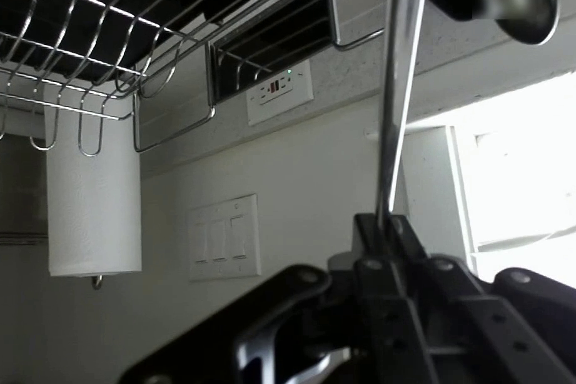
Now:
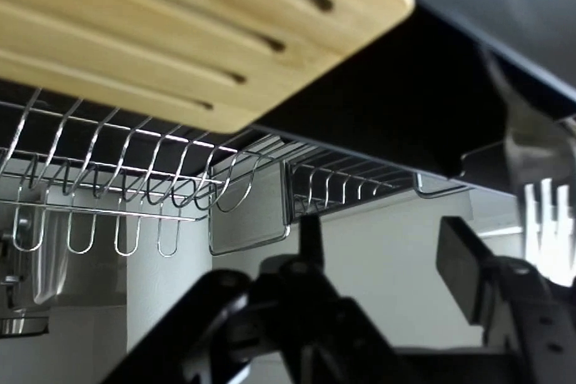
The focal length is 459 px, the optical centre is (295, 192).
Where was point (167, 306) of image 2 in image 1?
[92, 210]
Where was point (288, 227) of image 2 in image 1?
[212, 109]
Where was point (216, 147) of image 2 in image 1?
[137, 17]
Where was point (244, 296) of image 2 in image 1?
on the gripper
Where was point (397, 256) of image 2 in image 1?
[324, 161]
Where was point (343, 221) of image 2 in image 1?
[273, 134]
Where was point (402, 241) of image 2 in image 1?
[329, 146]
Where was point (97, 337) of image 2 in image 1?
[19, 281]
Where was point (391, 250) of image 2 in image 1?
[318, 156]
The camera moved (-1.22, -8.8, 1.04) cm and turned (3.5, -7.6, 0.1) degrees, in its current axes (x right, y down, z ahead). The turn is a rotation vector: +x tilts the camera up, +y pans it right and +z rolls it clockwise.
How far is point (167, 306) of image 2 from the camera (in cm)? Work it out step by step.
In image 1: (92, 210)
Lens distortion: small
Without the rotation = (92, 210) rotated by (-3.5, 7.6, -0.1) degrees = (161, 237)
Parallax in y = 237 - 306 = -69 px
Pixels from centre = 237 - 192 = 45 px
Depth = (focal length × move down - pixels from centre × move ahead) / parallax = (459 × (-8.8) - 45 × 1.04) / (-69) = (-4039.2 - 46.8) / (-69) = -4086 / (-69) = 59.2 cm
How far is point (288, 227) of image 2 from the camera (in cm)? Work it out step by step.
In image 1: (212, 109)
Lens distortion: small
Without the rotation = (212, 109) rotated by (-3.5, 7.6, -0.1) degrees = (274, 139)
Parallax in y = 139 - 227 = -88 px
Pixels from centre = 139 - 192 = -53 px
Depth = (focal length × move down - pixels from centre × move ahead) / parallax = (459 × (-8.8) - (-53) × 1.04) / (-88) = (-4039.2 - (-55.12)) / (-88) = -3984.08 / (-88) = 45.3 cm
